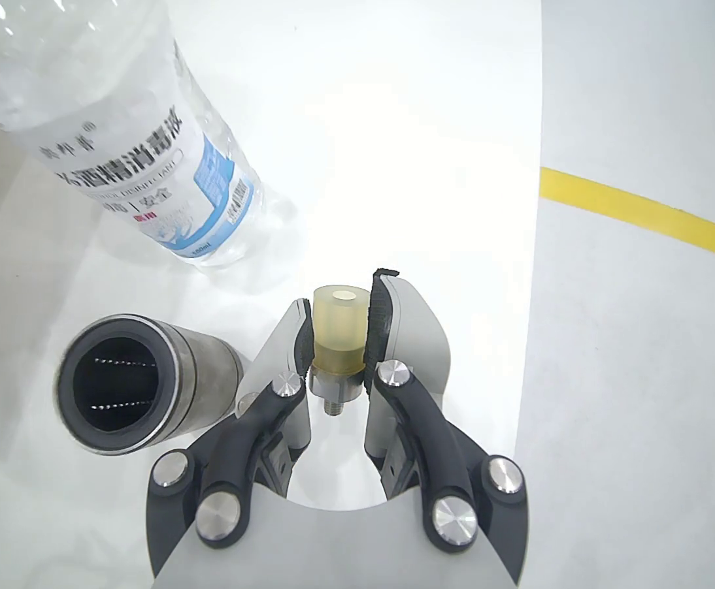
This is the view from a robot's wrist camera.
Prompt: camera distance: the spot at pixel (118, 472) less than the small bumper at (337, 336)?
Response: No

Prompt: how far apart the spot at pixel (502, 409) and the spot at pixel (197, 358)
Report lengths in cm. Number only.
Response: 16.2

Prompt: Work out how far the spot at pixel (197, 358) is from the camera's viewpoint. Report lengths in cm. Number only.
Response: 13.1

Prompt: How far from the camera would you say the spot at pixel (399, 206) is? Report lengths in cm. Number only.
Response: 20.9

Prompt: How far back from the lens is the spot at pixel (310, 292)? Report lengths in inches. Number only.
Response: 7.6

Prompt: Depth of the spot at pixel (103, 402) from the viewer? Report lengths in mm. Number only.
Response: 119

